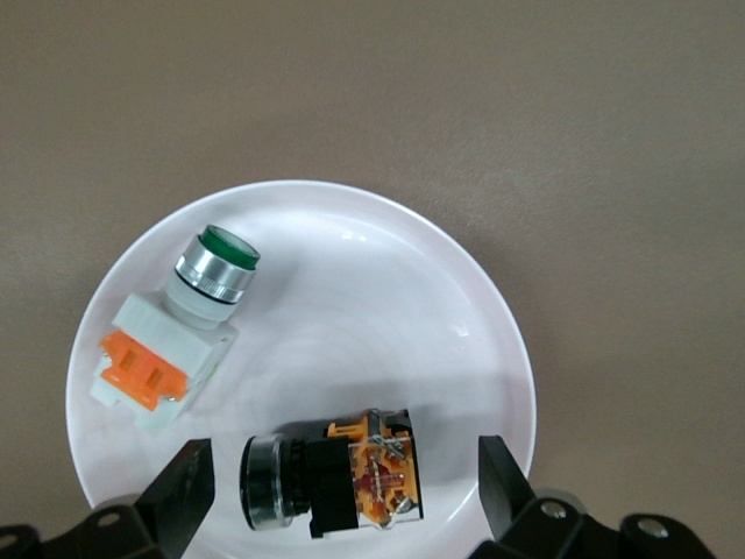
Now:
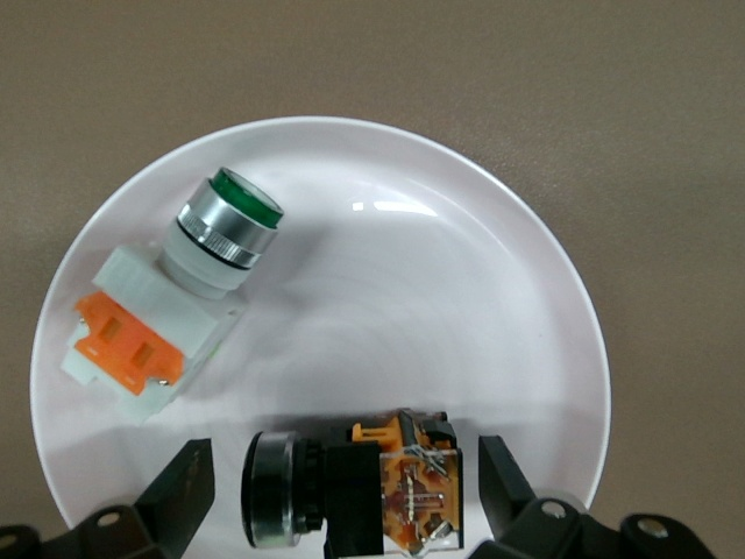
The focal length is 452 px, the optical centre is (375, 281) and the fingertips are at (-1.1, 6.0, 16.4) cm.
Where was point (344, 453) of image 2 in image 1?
[321, 446]
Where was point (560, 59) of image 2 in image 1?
[473, 116]
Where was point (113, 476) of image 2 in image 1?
[136, 483]
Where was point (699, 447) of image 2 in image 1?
[619, 419]
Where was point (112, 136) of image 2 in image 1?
[120, 204]
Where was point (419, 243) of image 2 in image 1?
[373, 273]
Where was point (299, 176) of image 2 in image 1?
[273, 225]
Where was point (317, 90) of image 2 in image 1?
[280, 155]
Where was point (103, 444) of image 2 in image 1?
[126, 455]
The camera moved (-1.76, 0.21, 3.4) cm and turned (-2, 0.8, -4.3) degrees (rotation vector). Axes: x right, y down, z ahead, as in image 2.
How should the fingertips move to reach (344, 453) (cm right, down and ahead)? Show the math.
In image 1: (321, 446)
Lens distortion: small
With the camera's turn undone = (321, 446) rotated by (2, -0.8, 4.3) degrees = (304, 424)
Disparity in x = 304 - 344 = -40 px
Pixels from centre = 304 - 375 = -71 px
Depth = (focal length * move right - pixels from centre * move ahead) / disparity = (452 * (-1.76) - (-71) * 3.4) / (-40) = (-795.52 - (-241.4)) / (-40) = -554.12 / (-40) = 13.9 cm
Right of the camera = (x - centre x) * depth / focal length = (344 - 375) * 13.9 / 452 = -1.0 cm
Down from the camera = (y - centre y) * depth / focal length = (453 - 281) * 13.9 / 452 = 5.3 cm
From the fingertips = (right, down, depth) - fingertips = (-1.0, 5.3, 13.9) - (-1.1, 6.0, 16.4) = (0.1, -0.7, -2.5) cm
If I closed now, would that point be between the fingertips? yes
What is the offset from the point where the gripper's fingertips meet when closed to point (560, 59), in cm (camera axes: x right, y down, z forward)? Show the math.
In image 1: (473, 116)
Lens distortion: small
With the camera's turn undone = (473, 116) rotated by (2, -0.8, 4.3) degrees = (480, 106)
Disparity in x = 480 - 560 = -80 px
Pixels from centre = 480 - 375 = 105 px
Depth = (focal length * move right - pixels from centre * move ahead) / disparity = (452 * (-1.76) - 105 * 3.4) / (-80) = (-795.52 - 357) / (-80) = -1152.52 / (-80) = 14.4 cm
Right of the camera = (x - centre x) * depth / focal length = (560 - 375) * 14.4 / 452 = 5.9 cm
Down from the camera = (y - centre y) * depth / focal length = (59 - 281) * 14.4 / 452 = -7.1 cm
From the fingertips = (right, down, depth) - fingertips = (5.9, -7.1, 14.4) - (-1.1, 6.0, 16.4) = (7.0, -13.1, -2.0) cm
If I closed now, would that point be between the fingertips? no
